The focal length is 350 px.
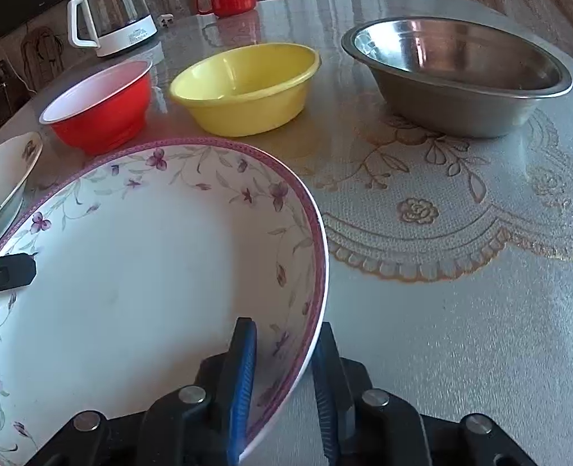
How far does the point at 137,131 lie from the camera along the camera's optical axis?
27.7 cm

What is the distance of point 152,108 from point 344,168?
0.734ft

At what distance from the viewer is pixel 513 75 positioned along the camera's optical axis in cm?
20.8

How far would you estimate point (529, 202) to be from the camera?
162 millimetres

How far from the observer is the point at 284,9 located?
1.791 feet

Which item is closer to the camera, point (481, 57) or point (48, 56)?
point (481, 57)

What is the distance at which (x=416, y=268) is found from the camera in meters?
0.148

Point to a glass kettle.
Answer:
(110,14)

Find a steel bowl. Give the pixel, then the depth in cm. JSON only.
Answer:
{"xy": [459, 76], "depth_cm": 24.1}

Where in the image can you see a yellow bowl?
(245, 87)

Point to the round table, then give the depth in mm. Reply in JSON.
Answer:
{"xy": [515, 323], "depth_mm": 120}

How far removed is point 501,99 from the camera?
15.5 cm

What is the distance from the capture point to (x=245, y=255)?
0.524 ft

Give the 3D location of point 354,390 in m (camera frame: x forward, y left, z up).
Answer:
(0.078, -0.017, -0.039)

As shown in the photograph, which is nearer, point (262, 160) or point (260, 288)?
point (260, 288)

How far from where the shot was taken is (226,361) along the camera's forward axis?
3.55 inches

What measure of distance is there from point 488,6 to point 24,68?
2775 millimetres

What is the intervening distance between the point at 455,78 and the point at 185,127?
23.1 cm

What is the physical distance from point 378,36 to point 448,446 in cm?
27.7

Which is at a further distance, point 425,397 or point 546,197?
point 546,197

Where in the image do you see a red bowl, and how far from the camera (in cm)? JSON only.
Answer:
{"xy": [105, 109], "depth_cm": 22.9}

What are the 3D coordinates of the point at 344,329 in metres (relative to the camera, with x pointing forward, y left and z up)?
(0.134, -0.023, -0.039)
